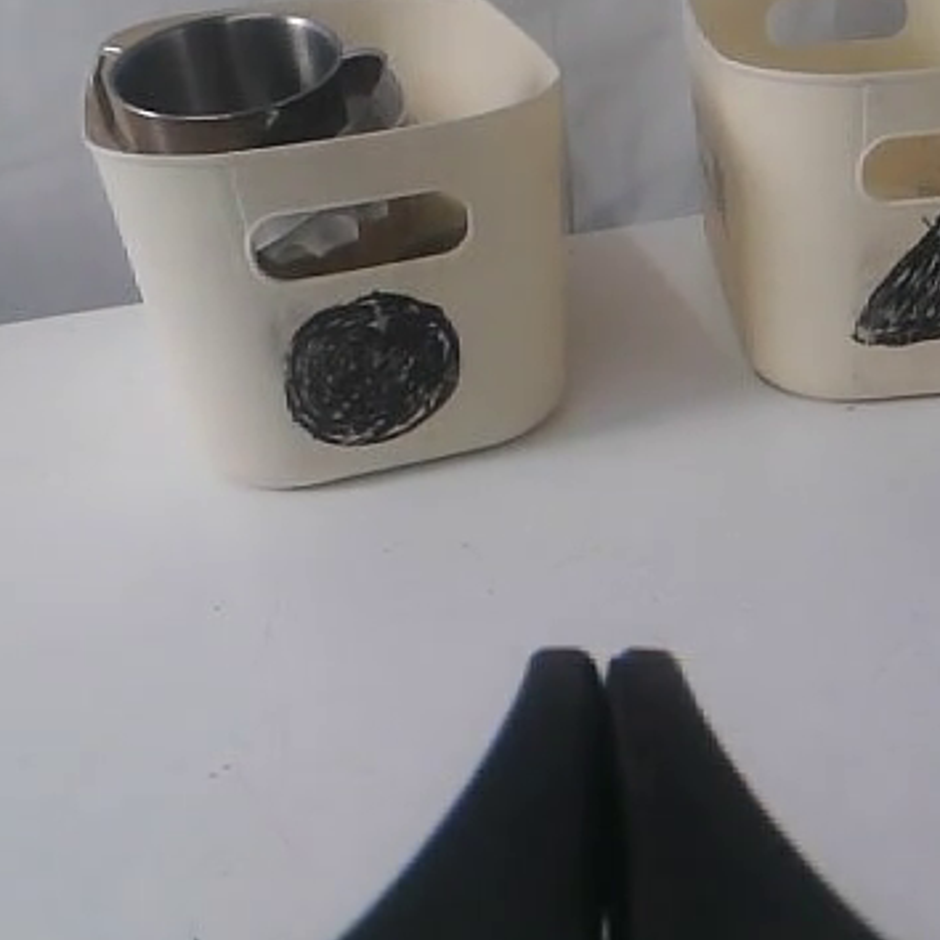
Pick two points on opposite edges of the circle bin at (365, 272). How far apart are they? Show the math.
True size ~ 16.0 cm
Edges: (136, 276), (562, 187)
Size in the image = sqrt((562 - 136)**2 + (276 - 187)**2) = 435 px
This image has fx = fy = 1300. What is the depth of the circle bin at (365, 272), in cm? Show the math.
Distance = focal length * true size / size in the image = 1300 * 16.0 / 435 = 47.8 cm
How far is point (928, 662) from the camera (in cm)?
40.7
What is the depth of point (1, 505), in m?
0.533
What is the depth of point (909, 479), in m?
0.499
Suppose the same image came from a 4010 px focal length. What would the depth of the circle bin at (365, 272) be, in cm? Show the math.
Distance = focal length * true size / size in the image = 4010 * 16.0 / 435 = 147.5 cm
